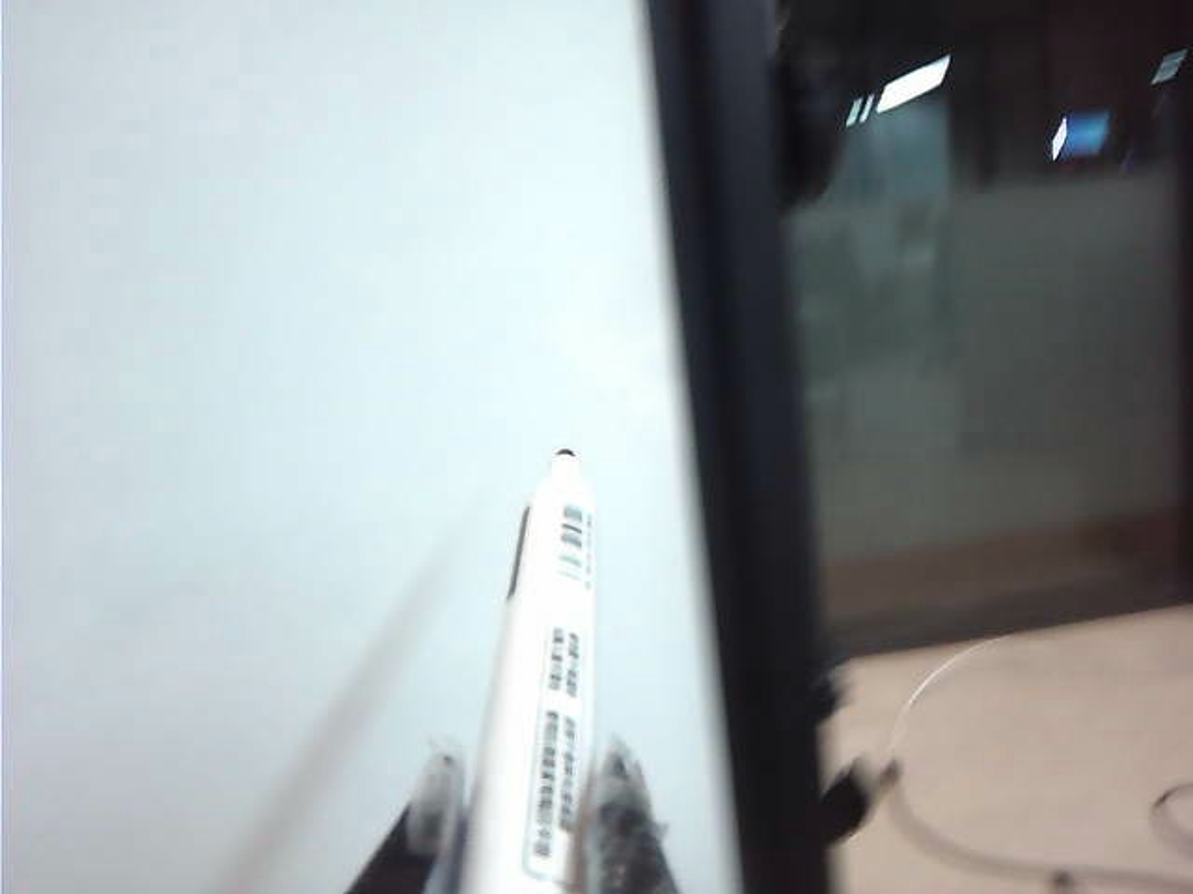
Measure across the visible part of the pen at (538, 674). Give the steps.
Physical span ≈ 1.3 cm
Endpoints: (496, 669), (592, 682)
Span in the image = sqrt((592 - 496)^2 + (682 - 669)^2) = 97 px
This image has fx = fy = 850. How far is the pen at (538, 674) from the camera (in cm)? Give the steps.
Distance = focal length * physical span / span in the image = 850 * 1.3 / 97 = 11.4 cm
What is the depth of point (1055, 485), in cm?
257.0
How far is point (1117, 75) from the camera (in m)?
2.40
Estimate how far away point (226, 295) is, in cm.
26.3
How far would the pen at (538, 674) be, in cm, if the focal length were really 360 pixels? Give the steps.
Distance = focal length * physical span / span in the image = 360 * 1.3 / 97 = 4.8 cm
